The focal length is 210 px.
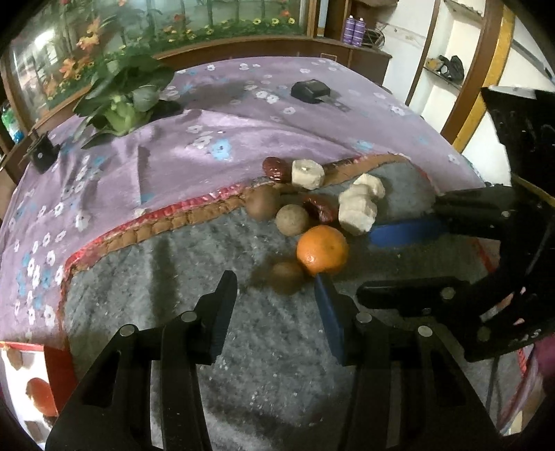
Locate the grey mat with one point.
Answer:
[173,312]

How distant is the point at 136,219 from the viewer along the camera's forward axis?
0.149m

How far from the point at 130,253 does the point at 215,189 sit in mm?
86

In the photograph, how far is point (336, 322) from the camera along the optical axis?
0.078 m

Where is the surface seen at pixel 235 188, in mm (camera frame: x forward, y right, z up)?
(169, -32, 30)

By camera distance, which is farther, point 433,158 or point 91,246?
point 433,158

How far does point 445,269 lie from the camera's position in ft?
0.463

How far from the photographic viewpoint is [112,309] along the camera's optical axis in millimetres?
113

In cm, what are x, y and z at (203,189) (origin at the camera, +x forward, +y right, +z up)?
(16.9, -6.0, 3.1)

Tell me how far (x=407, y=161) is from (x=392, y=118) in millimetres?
144

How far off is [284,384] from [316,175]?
0.488 feet

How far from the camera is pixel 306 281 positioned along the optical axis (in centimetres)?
13.6

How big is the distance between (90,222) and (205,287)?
0.147 m

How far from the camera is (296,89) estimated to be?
0.279 m

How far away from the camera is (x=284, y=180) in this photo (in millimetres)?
166

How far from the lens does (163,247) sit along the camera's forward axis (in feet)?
0.454

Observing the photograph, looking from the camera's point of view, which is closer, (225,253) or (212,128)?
(225,253)

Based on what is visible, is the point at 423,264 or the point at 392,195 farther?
the point at 392,195
